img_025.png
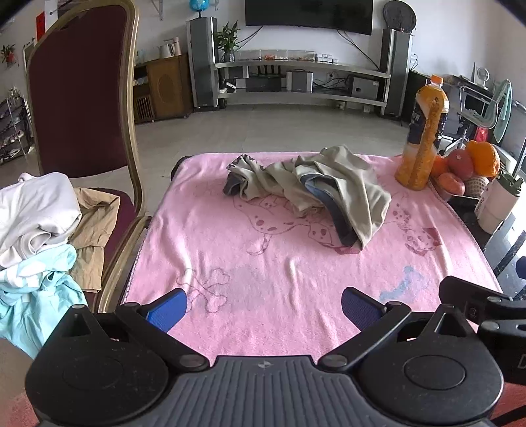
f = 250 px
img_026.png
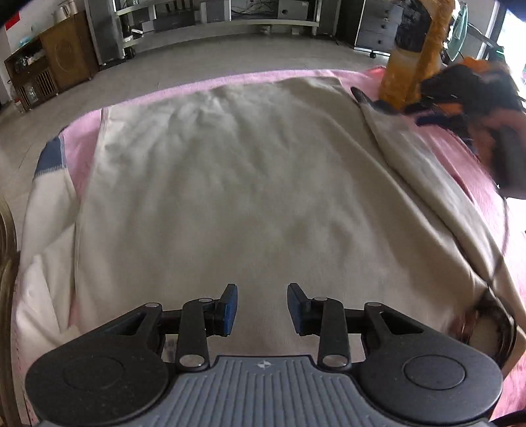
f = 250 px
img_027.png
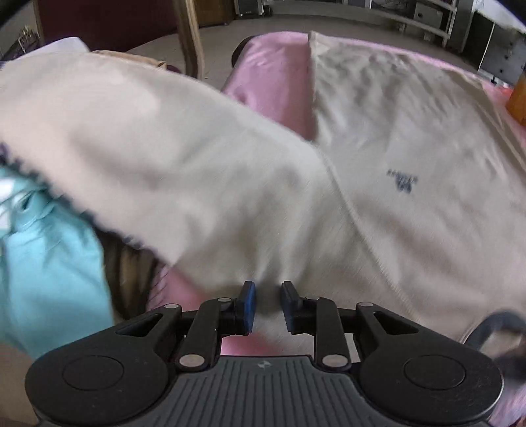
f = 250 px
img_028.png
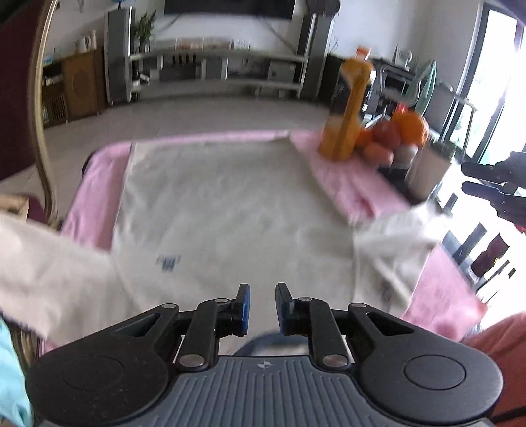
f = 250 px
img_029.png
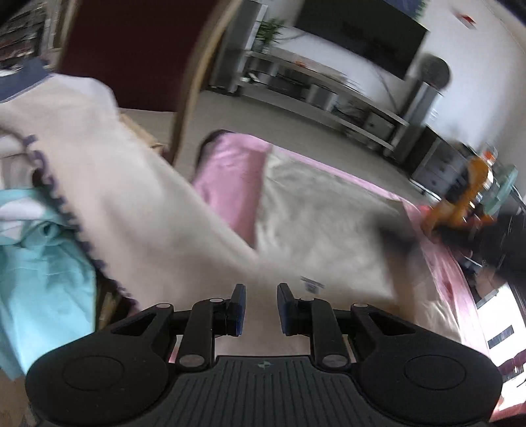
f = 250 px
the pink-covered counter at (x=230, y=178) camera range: 16.7 in
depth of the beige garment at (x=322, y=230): 16.0 in
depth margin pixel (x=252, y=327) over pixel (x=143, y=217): 1.8 in
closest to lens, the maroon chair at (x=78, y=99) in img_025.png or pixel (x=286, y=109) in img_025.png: the maroon chair at (x=78, y=99) in img_025.png
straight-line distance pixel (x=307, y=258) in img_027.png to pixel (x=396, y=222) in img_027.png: 3.2 in
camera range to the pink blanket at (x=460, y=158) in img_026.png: 11.5 in
